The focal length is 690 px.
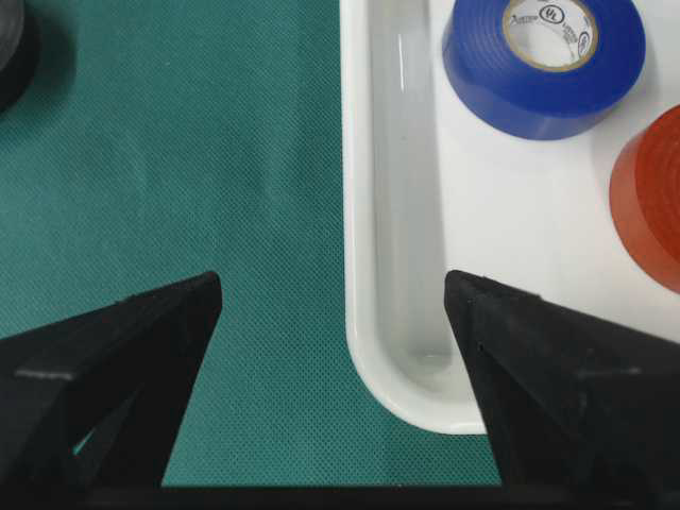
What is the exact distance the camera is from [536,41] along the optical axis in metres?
0.277

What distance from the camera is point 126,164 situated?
0.252 m

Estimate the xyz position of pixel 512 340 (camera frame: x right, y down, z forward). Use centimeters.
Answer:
(2.9, 1.2, 11.2)

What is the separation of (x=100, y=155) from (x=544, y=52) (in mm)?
177

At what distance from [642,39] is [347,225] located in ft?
0.470

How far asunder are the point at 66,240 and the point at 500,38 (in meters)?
0.173

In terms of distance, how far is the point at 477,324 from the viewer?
0.432 feet

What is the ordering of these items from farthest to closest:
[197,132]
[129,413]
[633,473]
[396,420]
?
[197,132] → [396,420] → [129,413] → [633,473]

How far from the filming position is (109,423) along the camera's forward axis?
12.4 centimetres

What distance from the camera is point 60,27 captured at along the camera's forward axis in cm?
26.5

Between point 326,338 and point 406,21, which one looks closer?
point 326,338

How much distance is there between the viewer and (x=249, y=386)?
0.766 ft

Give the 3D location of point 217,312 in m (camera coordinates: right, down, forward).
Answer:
(-0.027, 0.011, 0.156)

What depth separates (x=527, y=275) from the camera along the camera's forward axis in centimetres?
25.1

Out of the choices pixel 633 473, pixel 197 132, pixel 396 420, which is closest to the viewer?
pixel 633 473

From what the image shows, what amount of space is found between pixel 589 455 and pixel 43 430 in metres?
0.066

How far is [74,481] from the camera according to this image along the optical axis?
9.6cm

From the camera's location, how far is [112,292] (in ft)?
0.784

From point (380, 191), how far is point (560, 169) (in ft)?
0.232

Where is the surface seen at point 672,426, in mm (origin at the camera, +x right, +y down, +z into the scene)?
(38, 18, 78)

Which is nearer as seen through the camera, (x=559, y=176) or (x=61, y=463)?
(x=61, y=463)

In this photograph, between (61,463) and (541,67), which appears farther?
(541,67)

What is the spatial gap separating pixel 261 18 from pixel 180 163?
0.226 feet
